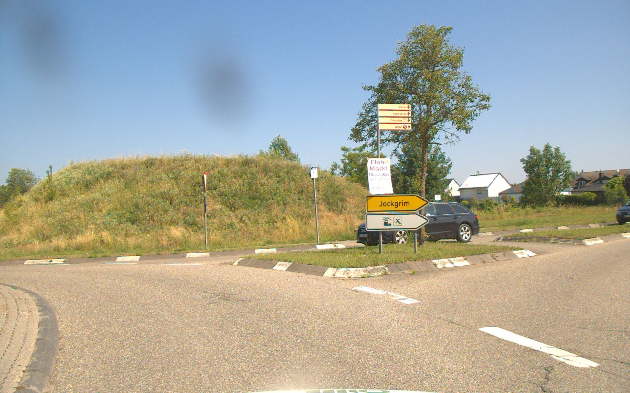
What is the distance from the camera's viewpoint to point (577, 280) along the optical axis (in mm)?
9429

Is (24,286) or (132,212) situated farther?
(132,212)

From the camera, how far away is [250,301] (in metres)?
7.66

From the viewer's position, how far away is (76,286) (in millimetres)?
9714

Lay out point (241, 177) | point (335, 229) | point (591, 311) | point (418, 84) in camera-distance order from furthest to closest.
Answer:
point (241, 177)
point (335, 229)
point (418, 84)
point (591, 311)

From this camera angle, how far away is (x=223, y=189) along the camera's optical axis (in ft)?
92.4

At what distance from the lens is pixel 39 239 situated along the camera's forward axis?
26.2 meters

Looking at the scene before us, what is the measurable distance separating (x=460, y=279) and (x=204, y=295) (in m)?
4.55

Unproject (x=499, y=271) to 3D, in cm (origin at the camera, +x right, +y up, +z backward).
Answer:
(353, -147, -1044)

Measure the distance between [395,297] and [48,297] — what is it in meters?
5.37

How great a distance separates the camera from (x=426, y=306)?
23.9 ft

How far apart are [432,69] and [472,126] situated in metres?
1.80

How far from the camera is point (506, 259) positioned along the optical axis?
12.5m

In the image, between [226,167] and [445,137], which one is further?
[226,167]

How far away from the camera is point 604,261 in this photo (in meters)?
12.1

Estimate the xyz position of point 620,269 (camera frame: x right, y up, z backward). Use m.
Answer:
(6.05, -1.47, -10.68)

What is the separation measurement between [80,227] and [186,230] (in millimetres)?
5581

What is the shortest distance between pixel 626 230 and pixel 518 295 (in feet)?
45.9

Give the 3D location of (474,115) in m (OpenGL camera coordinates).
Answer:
(3.81, 1.84, -13.08)

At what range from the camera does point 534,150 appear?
47062mm

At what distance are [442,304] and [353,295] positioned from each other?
1.46 m

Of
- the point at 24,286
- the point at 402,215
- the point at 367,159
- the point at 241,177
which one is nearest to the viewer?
the point at 24,286

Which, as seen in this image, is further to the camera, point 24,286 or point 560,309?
point 24,286
